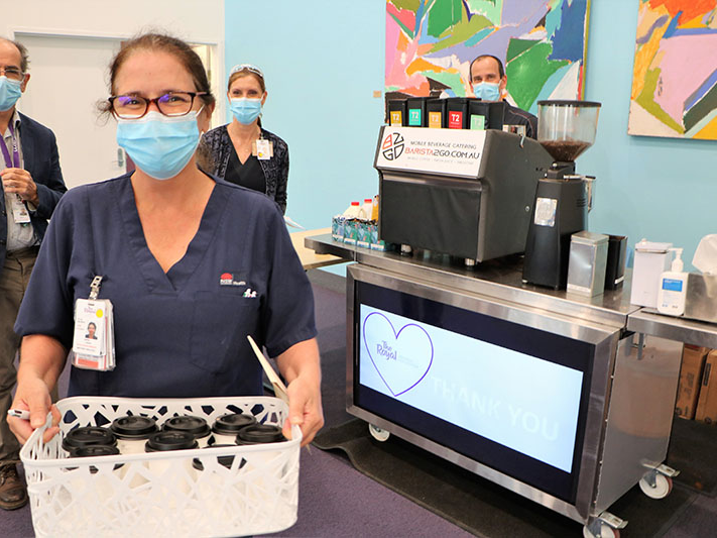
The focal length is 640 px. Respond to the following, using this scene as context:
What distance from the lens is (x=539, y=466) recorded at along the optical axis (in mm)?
2220

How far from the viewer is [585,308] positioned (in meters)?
2.03

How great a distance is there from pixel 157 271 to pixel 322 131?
4.59m

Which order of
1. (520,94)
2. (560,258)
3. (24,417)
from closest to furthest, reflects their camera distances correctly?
(24,417)
(560,258)
(520,94)

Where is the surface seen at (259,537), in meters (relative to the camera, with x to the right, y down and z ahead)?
(-0.32, 0.87, 2.08)

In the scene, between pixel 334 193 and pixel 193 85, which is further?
pixel 334 193

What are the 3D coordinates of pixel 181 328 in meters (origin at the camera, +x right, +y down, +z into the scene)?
(-0.33, 0.11, 1.21)

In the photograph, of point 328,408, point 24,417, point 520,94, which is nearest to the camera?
point 24,417

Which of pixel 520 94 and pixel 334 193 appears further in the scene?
pixel 334 193

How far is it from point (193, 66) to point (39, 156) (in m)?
1.55

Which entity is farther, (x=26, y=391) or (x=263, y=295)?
(x=263, y=295)

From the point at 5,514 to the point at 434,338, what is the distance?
5.62ft

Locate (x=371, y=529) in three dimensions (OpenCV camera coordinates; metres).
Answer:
(0.05, 0.93, 2.30)

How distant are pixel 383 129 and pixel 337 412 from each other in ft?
4.70

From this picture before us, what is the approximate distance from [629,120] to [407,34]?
6.00ft

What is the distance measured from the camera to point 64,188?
2.59 m

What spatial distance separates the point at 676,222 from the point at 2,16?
540 centimetres

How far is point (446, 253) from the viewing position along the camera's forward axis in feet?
7.90

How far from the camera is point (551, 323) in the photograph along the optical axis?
208 centimetres

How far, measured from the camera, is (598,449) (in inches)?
80.3

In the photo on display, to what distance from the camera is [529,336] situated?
2.16 meters

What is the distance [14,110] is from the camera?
96.1 inches

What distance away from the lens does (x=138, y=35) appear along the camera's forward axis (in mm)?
1259
